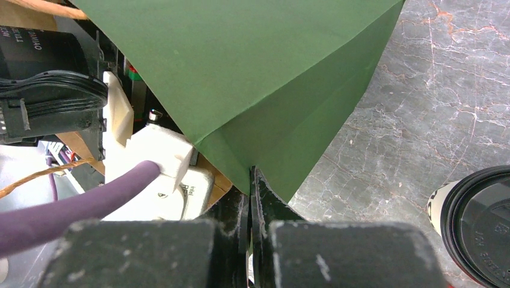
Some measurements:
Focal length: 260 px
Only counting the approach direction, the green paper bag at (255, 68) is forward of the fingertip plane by 0.028m.
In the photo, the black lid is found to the right of the gripper.
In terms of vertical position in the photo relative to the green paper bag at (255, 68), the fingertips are further down.
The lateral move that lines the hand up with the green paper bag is 0.003m to the right.
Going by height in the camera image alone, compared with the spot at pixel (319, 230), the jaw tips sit higher.
